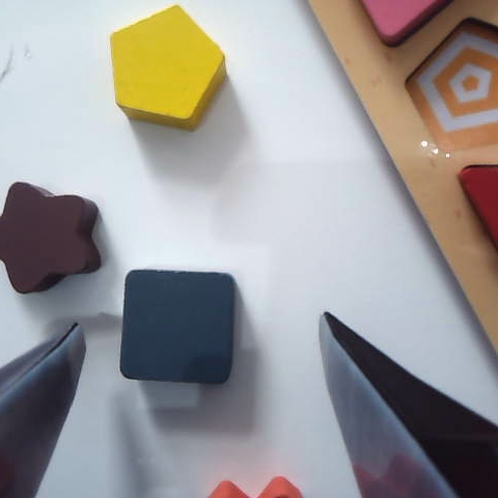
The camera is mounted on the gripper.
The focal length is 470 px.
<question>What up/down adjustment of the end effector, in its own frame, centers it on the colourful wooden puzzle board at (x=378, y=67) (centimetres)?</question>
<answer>The gripper's vertical error to the colourful wooden puzzle board at (x=378, y=67), expressed in its own frame, is 5.4 cm up.</answer>
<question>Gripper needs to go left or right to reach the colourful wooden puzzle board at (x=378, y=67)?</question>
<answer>With respect to the fingers, the colourful wooden puzzle board is located on the right.</answer>
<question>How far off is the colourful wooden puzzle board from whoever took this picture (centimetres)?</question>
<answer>The colourful wooden puzzle board sits 13.6 cm from the camera.</answer>
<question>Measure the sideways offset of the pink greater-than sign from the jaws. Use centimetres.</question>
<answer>Lining my fingers up with the pink greater-than sign takes a sideways move of 5.2 cm right.</answer>
